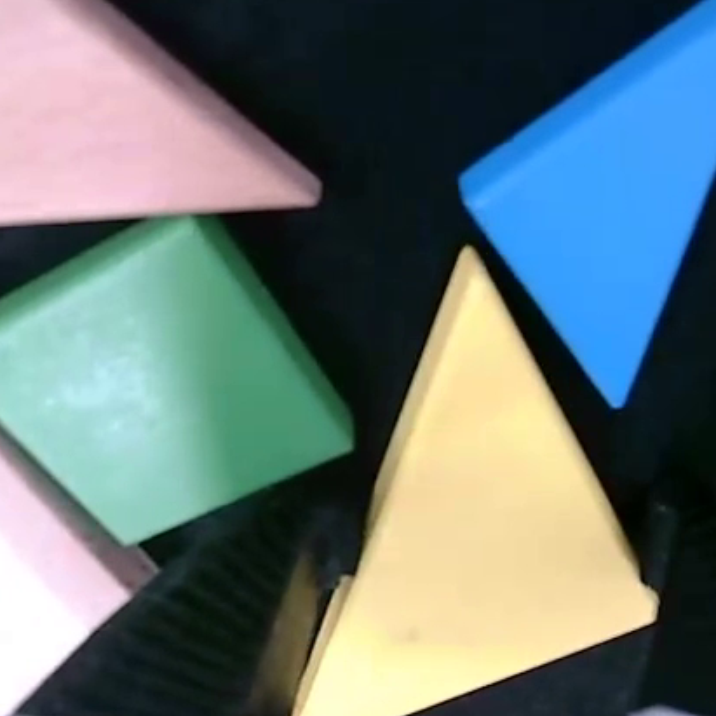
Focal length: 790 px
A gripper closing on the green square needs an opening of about three centimetres.
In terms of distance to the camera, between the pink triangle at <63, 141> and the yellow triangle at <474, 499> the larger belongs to the yellow triangle.
